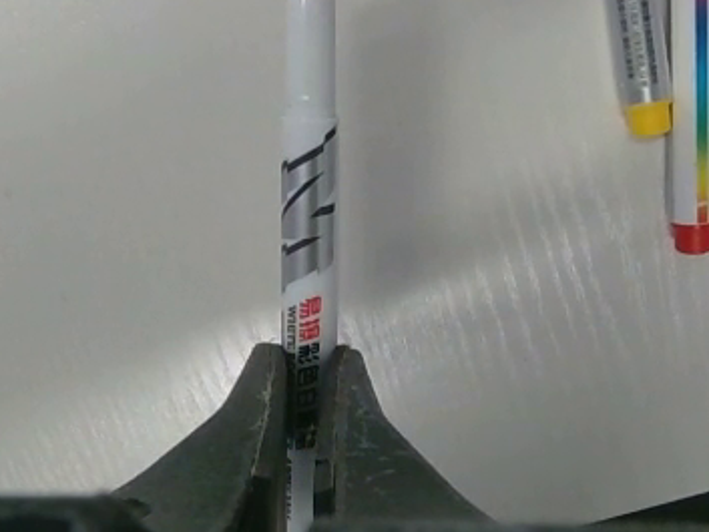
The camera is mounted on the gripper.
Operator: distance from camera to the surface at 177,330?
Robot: About 19 cm
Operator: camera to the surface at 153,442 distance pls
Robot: About 20 cm
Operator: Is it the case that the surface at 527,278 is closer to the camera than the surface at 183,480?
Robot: No
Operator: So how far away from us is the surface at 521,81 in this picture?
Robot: About 17 cm
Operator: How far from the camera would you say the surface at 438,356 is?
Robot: About 19 cm
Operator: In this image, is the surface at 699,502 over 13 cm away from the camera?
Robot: Yes
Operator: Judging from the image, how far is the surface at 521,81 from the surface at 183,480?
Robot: About 12 cm
